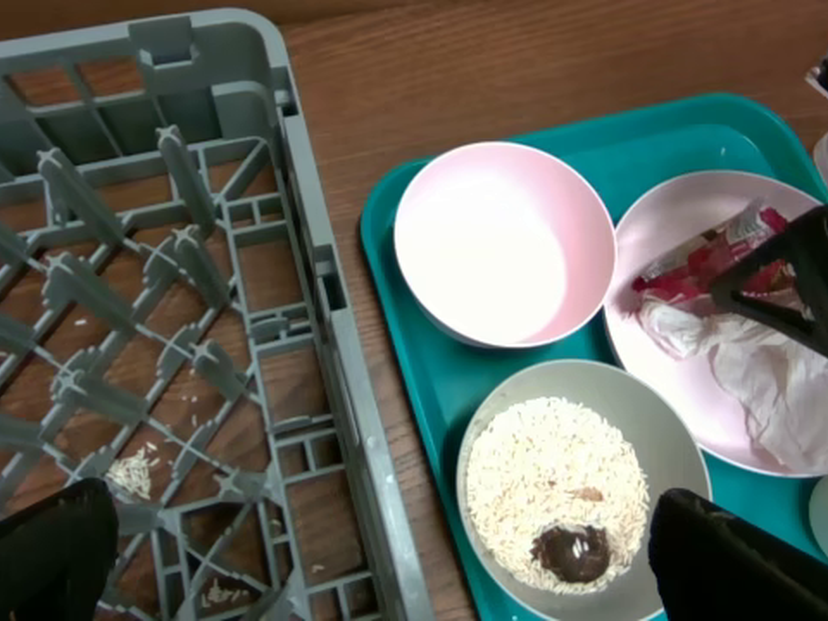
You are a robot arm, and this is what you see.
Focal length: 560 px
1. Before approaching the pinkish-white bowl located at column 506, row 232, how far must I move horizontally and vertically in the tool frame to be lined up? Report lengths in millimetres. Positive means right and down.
[+73, +33]
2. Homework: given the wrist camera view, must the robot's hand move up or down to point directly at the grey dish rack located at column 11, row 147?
up
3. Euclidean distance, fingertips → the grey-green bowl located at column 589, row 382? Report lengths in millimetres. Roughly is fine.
218
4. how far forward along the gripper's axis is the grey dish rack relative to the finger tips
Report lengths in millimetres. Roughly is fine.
243
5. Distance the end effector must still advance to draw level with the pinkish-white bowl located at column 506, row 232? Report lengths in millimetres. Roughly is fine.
256
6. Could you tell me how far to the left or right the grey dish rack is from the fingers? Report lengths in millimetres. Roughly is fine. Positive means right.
-206
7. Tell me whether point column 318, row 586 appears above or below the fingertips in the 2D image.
below
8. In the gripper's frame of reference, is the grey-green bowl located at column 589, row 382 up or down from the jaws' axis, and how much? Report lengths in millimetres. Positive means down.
+86
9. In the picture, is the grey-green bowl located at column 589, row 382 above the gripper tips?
yes
